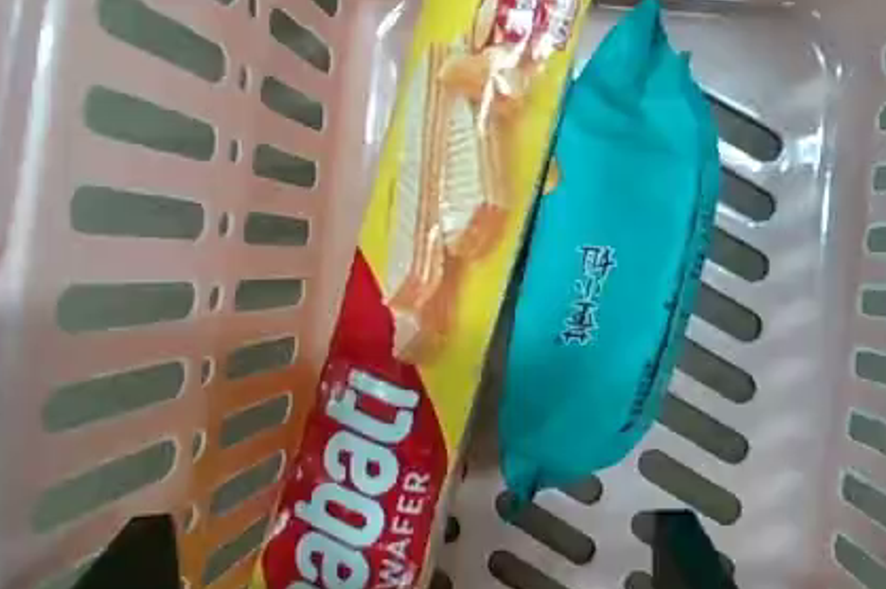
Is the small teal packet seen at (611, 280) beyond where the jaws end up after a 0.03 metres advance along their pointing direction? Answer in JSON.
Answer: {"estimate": true}
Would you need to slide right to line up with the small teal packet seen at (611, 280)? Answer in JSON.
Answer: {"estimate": true}
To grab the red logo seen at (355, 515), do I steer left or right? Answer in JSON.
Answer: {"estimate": "left"}
